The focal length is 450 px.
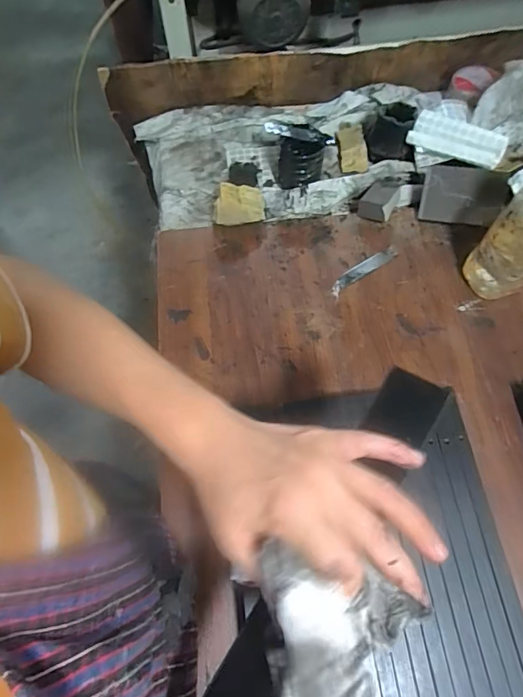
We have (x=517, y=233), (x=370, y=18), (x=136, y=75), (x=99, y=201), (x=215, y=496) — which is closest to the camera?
(x=215, y=496)

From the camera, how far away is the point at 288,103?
0.735m

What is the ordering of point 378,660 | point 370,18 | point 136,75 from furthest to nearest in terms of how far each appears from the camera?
point 370,18 → point 136,75 → point 378,660

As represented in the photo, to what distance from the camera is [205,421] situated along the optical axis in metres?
0.294

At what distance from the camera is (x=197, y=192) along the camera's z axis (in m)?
0.660

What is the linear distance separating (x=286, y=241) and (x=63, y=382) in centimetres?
38.4

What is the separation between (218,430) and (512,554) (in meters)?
0.363

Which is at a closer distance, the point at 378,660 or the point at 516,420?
the point at 378,660

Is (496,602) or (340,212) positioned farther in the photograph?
(340,212)

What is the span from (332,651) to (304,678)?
1.8cm

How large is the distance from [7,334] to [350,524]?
0.803 ft

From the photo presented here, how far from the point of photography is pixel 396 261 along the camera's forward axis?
0.600 metres

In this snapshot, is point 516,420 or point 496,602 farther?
point 516,420

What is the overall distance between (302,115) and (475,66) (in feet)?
0.913

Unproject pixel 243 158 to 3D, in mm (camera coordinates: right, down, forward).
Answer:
(-28, -295, 687)

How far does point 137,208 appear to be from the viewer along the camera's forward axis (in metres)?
1.741

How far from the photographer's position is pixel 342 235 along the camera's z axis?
61.8 centimetres

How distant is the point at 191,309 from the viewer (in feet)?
1.869

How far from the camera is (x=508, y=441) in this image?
0.510m

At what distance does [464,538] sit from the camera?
43.9 cm

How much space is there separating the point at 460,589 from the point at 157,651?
0.278m

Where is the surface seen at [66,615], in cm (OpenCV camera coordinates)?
(-9.3, 12.7, 21.3)

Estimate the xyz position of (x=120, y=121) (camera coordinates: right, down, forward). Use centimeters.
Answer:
(-23.6, -38.1, 73.7)
